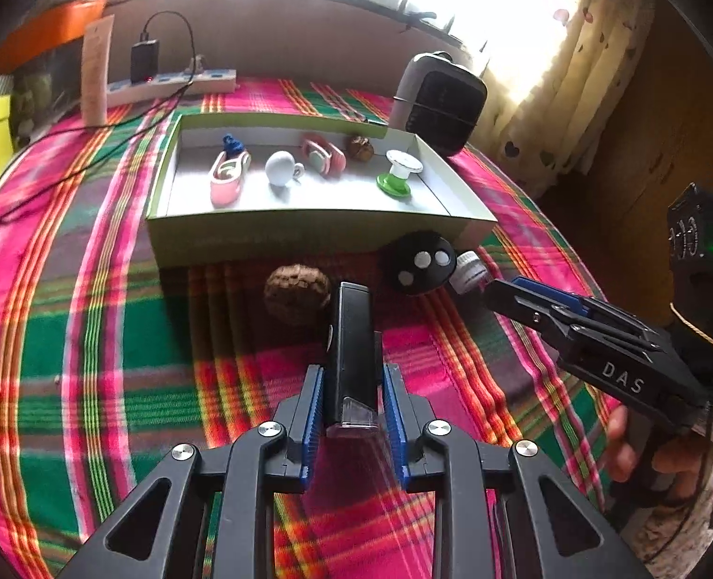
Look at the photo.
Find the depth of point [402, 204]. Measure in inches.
9.5 in

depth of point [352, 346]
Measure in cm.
11.4 cm

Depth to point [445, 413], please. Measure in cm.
13.5 cm

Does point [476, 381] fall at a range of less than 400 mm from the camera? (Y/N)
Y

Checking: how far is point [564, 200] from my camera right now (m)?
0.826 m

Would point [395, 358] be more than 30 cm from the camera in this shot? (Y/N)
N

